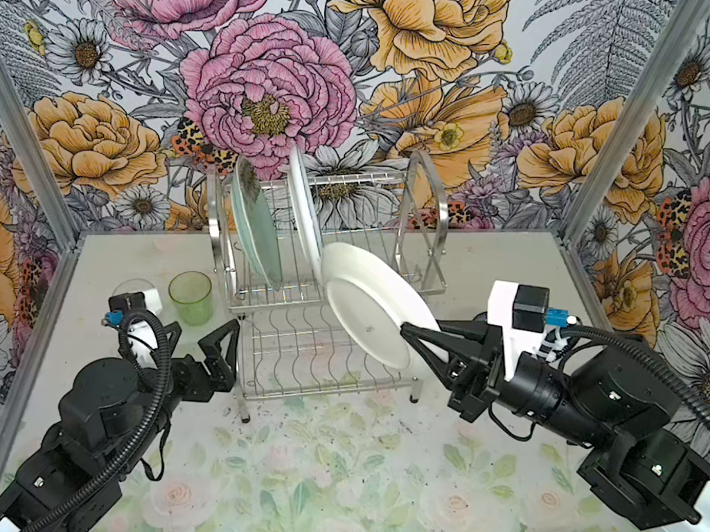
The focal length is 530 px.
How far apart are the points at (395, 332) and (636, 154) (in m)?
0.82
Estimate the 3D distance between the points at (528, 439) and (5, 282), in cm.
95.3
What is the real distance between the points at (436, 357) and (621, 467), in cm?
18.1
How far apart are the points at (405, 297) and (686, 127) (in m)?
0.74
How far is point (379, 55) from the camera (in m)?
0.95
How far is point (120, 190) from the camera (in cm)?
118.8
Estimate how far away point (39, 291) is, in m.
1.16
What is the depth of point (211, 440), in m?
0.92
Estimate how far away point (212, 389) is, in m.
0.60
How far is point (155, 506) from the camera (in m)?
0.85
